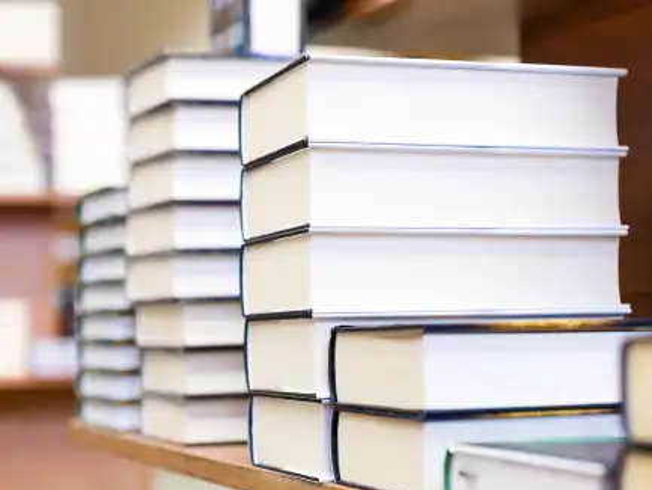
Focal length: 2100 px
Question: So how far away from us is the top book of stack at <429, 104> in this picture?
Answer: about 120.7 cm

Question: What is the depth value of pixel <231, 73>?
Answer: about 150.1 cm

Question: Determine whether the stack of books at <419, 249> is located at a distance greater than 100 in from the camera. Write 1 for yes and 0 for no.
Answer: 0

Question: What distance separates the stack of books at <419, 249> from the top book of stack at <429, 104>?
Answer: about 8.4 cm

